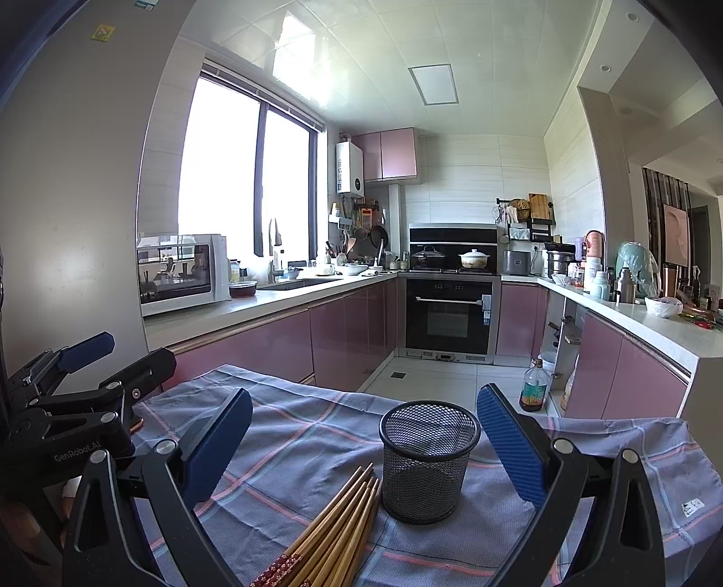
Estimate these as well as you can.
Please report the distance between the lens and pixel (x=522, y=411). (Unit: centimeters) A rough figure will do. About 149 cm from the camera.
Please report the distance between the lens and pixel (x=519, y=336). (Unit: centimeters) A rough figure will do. About 208 cm from the camera.
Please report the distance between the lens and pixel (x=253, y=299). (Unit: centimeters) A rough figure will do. About 103 cm from the camera.
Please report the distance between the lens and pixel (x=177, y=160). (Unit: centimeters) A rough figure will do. About 96 cm from the camera.
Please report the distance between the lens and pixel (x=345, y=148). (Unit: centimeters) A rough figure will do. About 230 cm from the camera.
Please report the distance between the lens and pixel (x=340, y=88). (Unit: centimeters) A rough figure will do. About 161 cm from the camera.
